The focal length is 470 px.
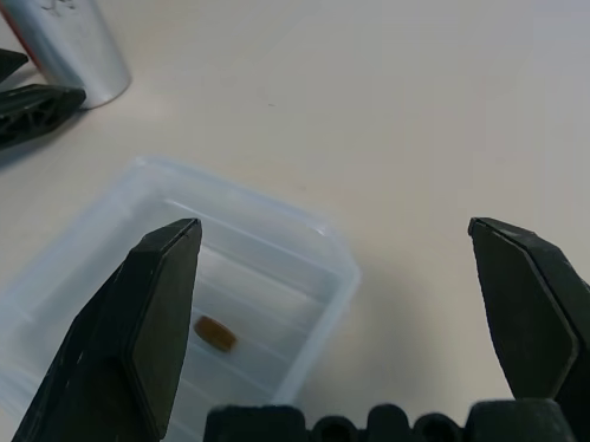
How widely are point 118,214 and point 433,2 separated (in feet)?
0.855

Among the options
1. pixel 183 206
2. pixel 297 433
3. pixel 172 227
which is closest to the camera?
pixel 297 433

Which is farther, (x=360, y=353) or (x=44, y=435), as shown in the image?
(x=360, y=353)

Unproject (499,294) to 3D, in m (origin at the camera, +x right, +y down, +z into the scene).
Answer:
(0.047, 0.017, 0.107)

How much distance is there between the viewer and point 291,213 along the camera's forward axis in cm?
22.7

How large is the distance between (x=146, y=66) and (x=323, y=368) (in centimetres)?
26.2

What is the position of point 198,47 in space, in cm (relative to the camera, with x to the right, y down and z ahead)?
(-7.3, -12.9, 34.5)

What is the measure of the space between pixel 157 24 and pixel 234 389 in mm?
314

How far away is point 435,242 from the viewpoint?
20.6 centimetres

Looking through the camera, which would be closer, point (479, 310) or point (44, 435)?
point (44, 435)

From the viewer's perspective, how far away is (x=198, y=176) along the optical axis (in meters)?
0.255

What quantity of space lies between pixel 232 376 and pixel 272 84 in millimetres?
188

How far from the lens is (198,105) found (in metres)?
0.299

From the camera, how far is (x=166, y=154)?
27.3 cm

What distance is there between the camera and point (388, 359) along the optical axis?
177 millimetres

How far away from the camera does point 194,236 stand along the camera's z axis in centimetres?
11.8

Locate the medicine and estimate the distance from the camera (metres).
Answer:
[214,335], 0.193 metres

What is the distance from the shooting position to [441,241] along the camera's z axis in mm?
206
